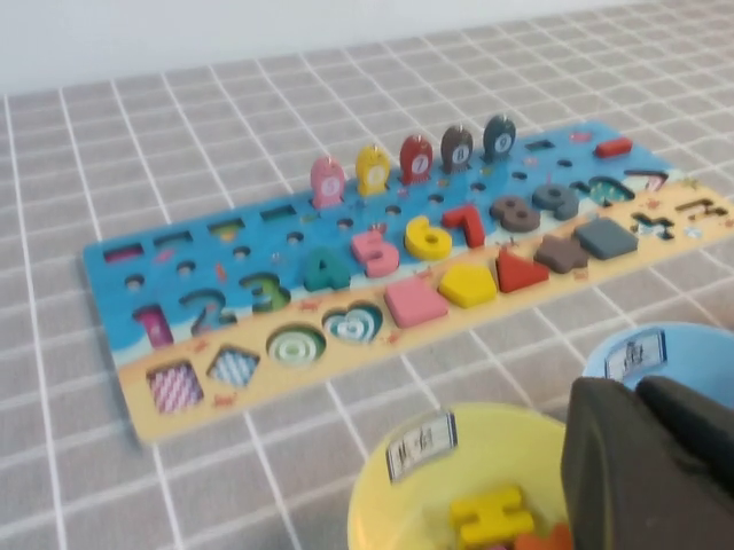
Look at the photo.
From the viewpoint of this photo, the surface at <364, 77> is 26 inches away.
Out of the surface at <639, 403> and the surface at <712, 378>, closest to the camera is the surface at <639, 403>.
In this image, the depth of the surface at <615, 185> is roughly 21 inches.
